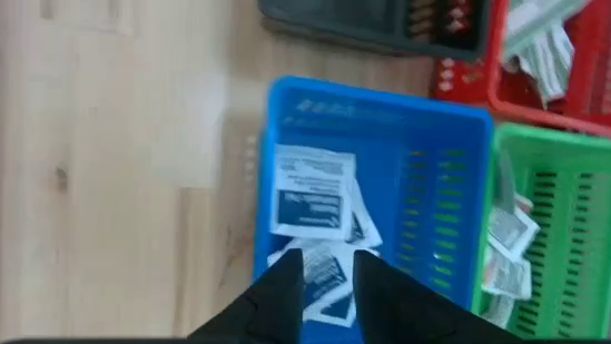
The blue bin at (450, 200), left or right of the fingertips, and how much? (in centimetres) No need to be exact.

7 right

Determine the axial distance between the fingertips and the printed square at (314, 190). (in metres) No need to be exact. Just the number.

0.09

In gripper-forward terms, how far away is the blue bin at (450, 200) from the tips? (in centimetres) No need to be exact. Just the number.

8

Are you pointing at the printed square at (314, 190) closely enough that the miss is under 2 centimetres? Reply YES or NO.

YES.

